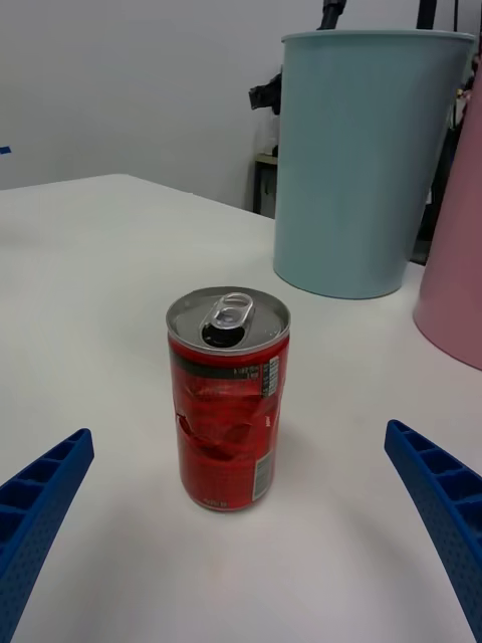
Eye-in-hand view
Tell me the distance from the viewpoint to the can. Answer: 6 inches
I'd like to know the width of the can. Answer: 2 inches
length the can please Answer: 4 inches
